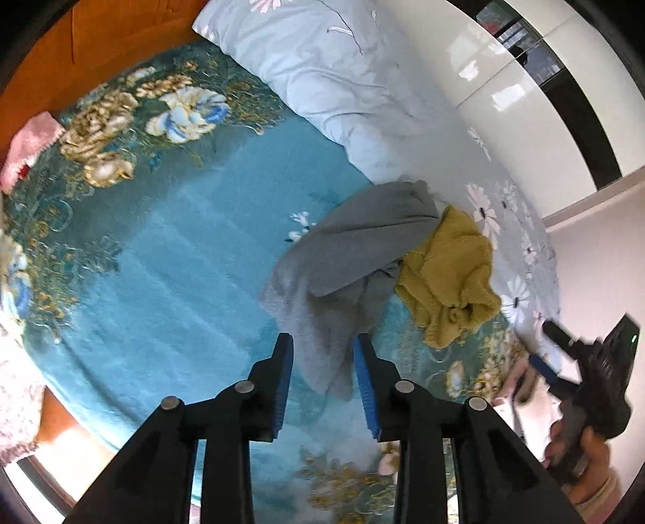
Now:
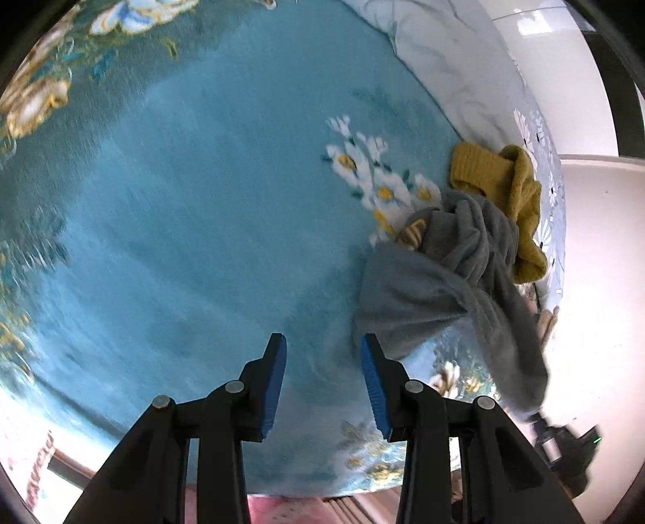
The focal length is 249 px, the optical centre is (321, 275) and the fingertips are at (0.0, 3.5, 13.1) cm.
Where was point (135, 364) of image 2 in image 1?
[142, 349]
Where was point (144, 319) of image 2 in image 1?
[159, 320]
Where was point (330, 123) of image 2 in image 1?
[293, 217]
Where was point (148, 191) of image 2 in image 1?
[175, 244]
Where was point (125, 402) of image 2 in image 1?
[126, 375]
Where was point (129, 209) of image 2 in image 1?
[162, 252]
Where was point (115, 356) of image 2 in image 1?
[130, 339]
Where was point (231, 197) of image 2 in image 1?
[225, 258]
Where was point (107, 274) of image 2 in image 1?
[141, 286]
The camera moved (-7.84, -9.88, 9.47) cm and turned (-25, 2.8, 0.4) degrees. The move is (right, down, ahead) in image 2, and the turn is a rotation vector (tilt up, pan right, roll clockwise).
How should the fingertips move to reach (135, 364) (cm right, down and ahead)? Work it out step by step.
Same point in image 1: (142, 349)
Lens distortion: noticeable, but triangulation still works here
Corrected for the turn = (142, 349) rotated by (25, -2.8, -0.4) degrees = (129, 240)
Disparity in y = 240 − 364 = -124 px
Pixels from centre = 240 − 275 = -35 px
Depth = (focal length × move down − pixels from centre × move ahead) ÷ disparity = (249 × (-9.88) − (-35) × 9.47) ÷ (-124) = (-2460.12 − (-331.45)) ÷ (-124) = -2128.67 ÷ (-124) = 17.2 cm
Right of the camera ≈ -17.2 cm
Down from the camera ≈ 8.3 cm
Offset = (right, down, depth) − fingertips = (-17.2, 8.3, 17.2) − (0.0, 3.5, 13.1) = (-17.2, 4.8, 4.1) cm
Between the fingers? no
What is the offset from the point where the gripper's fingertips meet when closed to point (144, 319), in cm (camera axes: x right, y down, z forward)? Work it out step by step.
Same point in image 1: (159, 320)
Lens distortion: noticeable, but triangulation still works here
Corrected for the turn = (159, 320) rotated by (25, -2.8, -0.4) degrees = (138, 210)
Disparity in y = 210 − 319 = -109 px
Pixels from centre = 210 − 275 = -65 px
Depth = (focal length × move down − pixels from centre × move ahead) ÷ disparity = (249 × (-9.88) − (-65) × 9.47) ÷ (-109) = (-2460.12 − (-615.55)) ÷ (-109) = -1844.57 ÷ (-109) = 16.9 cm
Right of the camera ≈ -14.8 cm
Down from the camera ≈ 3.7 cm
Offset = (right, down, depth) − fingertips = (-14.8, 3.7, 16.9) − (0.0, 3.5, 13.1) = (-14.8, 0.2, 3.8) cm
Between the fingers? no
